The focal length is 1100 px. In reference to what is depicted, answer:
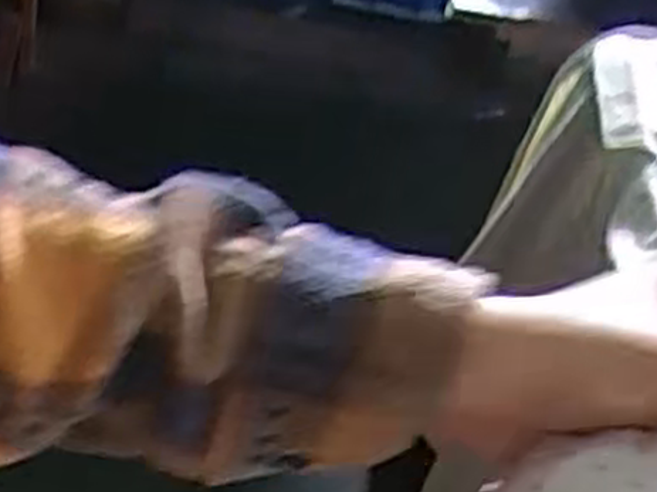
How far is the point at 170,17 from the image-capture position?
54.76 inches

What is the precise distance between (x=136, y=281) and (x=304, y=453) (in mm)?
89

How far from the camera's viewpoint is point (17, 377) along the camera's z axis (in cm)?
35.0

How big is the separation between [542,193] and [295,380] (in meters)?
0.549

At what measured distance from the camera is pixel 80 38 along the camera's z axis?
142.0 cm

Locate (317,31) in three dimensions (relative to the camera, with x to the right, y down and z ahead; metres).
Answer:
(-0.021, -0.258, 1.386)

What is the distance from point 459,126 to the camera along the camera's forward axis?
1454 millimetres

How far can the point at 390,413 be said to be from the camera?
365mm

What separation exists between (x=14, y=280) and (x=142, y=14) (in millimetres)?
1092

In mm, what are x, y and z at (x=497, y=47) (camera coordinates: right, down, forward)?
(194, -234, 1399)

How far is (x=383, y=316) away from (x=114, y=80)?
3.861 feet

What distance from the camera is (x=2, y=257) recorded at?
0.346 meters

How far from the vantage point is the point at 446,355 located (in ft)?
1.163

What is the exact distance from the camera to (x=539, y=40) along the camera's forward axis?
1.411 meters

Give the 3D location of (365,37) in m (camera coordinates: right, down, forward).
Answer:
(0.037, -0.248, 1.378)

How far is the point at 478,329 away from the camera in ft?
1.172

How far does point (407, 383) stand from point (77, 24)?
3.792 feet
